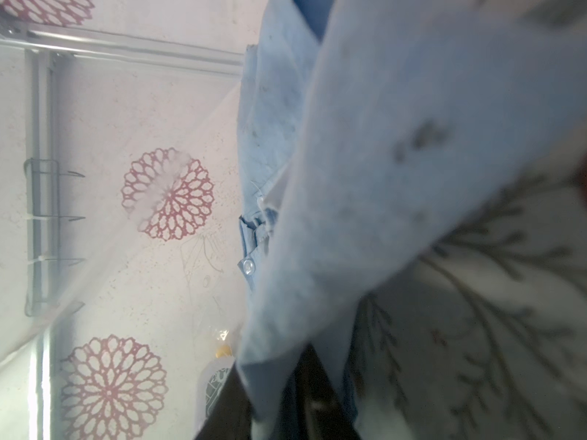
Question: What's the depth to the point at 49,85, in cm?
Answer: The distance from the camera to the point at 49,85 is 38.6 cm.

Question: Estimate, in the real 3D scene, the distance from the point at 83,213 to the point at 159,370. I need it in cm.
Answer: From the point at 83,213 to the point at 159,370 it is 32.1 cm.

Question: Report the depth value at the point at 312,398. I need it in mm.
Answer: The distance from the camera to the point at 312,398 is 68 mm.

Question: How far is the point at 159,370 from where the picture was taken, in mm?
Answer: The point at 159,370 appears at a camera distance of 483 mm.

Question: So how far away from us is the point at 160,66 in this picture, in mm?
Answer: The point at 160,66 has a depth from the camera of 446 mm.

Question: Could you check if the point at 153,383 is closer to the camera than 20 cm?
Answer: No.

